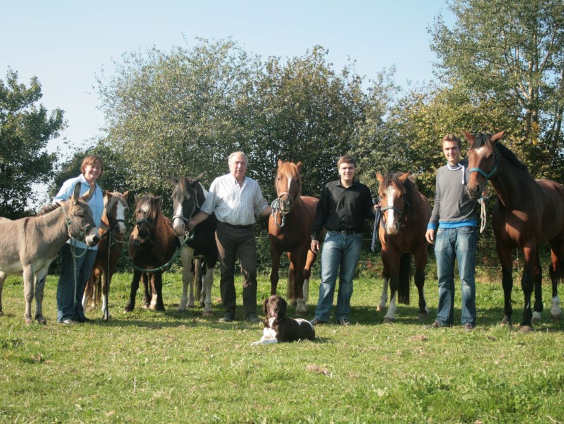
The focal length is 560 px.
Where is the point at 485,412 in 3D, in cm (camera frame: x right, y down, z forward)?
(133, 132, 371)

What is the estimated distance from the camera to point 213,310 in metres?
9.26

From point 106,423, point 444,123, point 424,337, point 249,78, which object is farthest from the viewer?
point 249,78

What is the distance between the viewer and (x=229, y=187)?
827 cm

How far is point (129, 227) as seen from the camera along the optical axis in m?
20.2

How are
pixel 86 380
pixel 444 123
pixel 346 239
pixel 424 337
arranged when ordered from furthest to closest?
pixel 444 123
pixel 346 239
pixel 424 337
pixel 86 380

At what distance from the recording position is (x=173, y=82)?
23578mm

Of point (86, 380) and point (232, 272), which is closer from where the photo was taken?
point (86, 380)

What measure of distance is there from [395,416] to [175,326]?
4642mm

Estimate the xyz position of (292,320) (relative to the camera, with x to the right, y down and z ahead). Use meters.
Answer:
(0.12, 1.24, 6.48)

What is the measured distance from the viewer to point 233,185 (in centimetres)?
827

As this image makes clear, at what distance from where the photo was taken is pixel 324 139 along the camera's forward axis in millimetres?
25141

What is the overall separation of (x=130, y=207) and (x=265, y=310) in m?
17.3

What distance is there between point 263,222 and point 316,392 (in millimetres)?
18367

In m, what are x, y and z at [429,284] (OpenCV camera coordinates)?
(3.86, 1.88, 14.75)

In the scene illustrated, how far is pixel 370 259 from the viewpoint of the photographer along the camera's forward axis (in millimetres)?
17812

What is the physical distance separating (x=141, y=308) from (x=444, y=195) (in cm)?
557

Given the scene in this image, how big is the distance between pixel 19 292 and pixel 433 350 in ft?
31.2

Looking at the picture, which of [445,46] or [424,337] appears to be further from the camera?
[445,46]

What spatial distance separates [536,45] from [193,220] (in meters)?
19.1

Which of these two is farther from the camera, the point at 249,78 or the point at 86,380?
the point at 249,78

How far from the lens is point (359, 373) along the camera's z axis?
4.81 m

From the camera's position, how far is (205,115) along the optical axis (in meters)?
22.8
